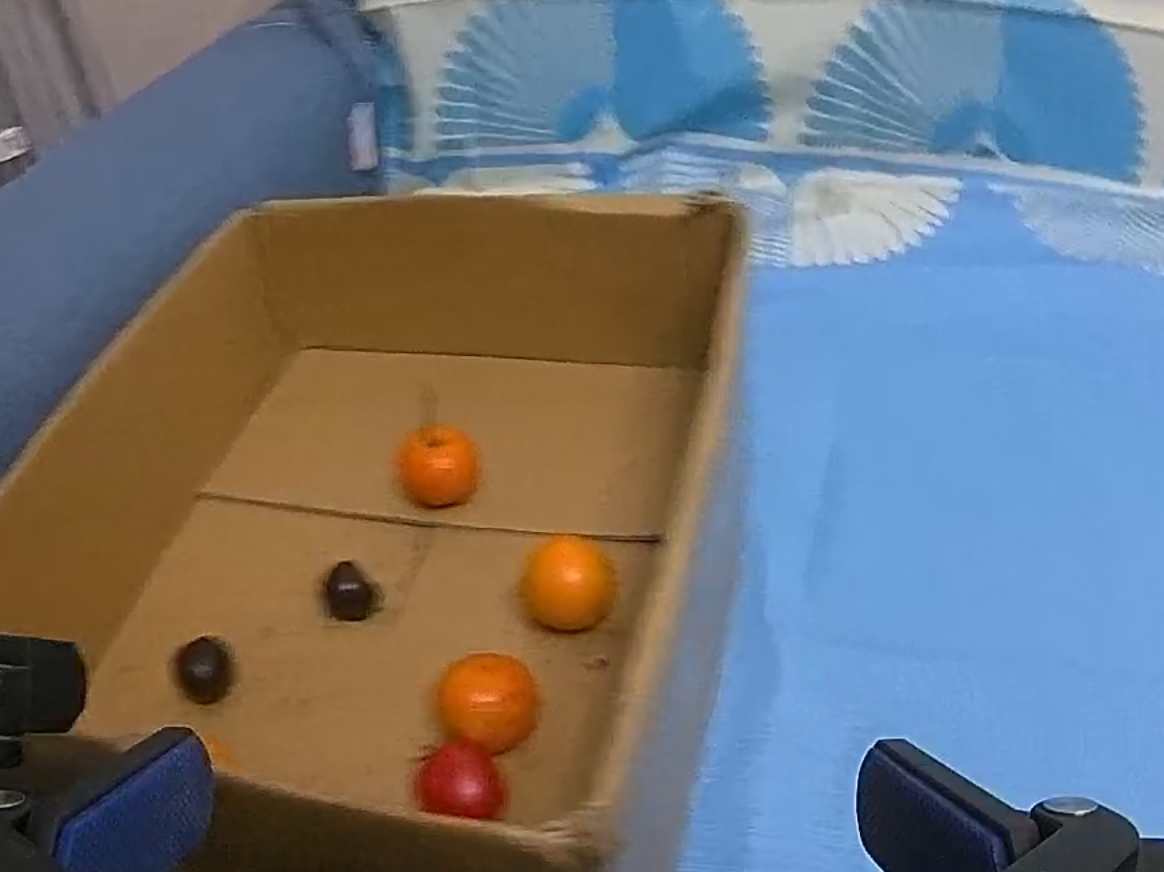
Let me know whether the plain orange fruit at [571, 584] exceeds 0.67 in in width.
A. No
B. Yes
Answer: B
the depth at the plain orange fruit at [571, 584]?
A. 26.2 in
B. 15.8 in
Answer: B
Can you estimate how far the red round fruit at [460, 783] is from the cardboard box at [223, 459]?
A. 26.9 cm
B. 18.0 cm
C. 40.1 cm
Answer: A
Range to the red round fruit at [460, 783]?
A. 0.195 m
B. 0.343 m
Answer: B
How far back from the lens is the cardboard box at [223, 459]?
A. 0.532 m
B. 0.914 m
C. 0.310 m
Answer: A
